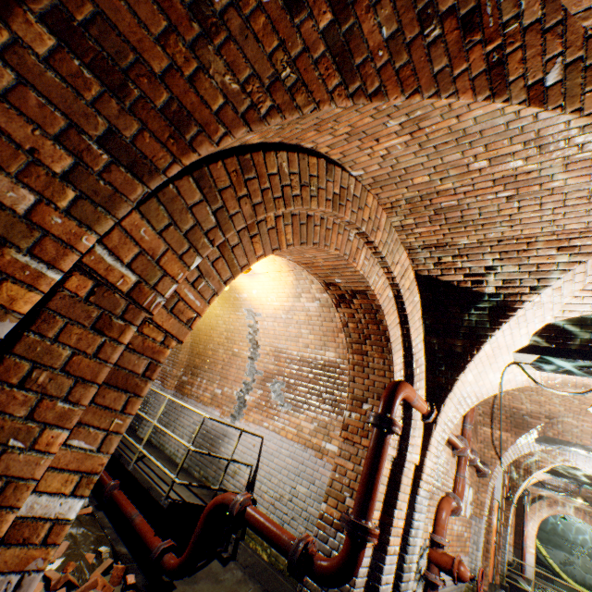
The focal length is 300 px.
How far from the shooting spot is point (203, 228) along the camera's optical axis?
63.4 inches

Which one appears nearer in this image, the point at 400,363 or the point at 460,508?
the point at 400,363

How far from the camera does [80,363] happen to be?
1.22 m

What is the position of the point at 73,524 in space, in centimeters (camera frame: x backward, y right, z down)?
(-437, -328, 338)

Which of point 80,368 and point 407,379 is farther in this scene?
point 407,379

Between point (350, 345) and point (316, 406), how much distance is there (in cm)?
174

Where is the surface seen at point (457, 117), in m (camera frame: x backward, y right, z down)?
(-1.97, 1.07, -1.19)

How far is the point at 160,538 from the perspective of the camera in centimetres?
420

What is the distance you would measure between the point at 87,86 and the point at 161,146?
11.3 inches

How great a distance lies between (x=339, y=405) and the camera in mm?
5035

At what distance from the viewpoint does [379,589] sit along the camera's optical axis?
325 centimetres

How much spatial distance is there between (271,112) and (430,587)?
21.3 ft

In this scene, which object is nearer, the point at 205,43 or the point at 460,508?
the point at 205,43

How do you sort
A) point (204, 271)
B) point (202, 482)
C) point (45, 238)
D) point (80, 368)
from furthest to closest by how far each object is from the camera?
point (202, 482)
point (204, 271)
point (80, 368)
point (45, 238)

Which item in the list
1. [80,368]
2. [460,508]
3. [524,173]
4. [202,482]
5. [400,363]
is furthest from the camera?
[202,482]

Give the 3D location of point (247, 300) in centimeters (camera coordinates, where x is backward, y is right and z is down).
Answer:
(-650, -107, 9)

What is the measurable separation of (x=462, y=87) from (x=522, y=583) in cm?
2199

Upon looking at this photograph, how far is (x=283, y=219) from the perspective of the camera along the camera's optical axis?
2.26m

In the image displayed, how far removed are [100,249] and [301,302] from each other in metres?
4.34

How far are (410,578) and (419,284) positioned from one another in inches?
145

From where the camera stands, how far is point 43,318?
1.13 m

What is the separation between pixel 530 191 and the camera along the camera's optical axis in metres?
2.55

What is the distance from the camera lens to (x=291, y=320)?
5.82 m
